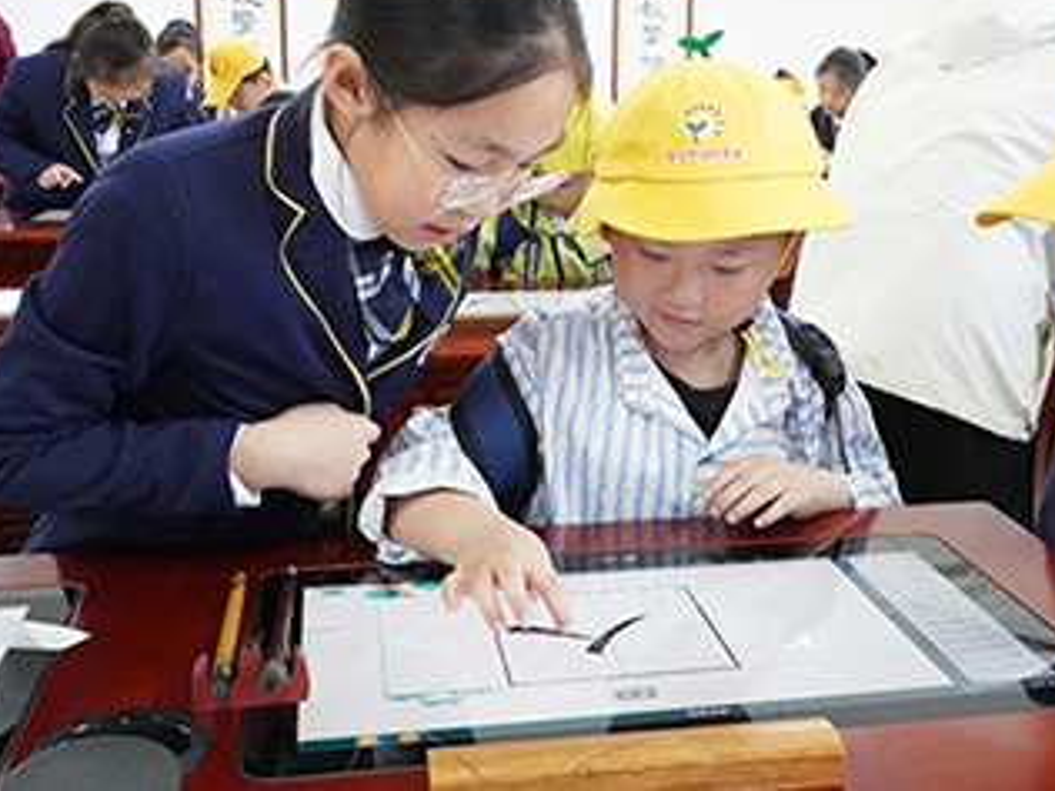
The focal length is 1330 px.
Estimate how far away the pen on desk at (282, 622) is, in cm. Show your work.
Edge pixels: (290, 566), (274, 692)
Actual size ≈ 7.8 cm
Size in pixels = sqrt((290 - 274)^2 + (692 - 566)^2) = 127 px
Distance = focal length * actual size / size in pixels = 1330 * 7.8 / 127 = 81.7 cm
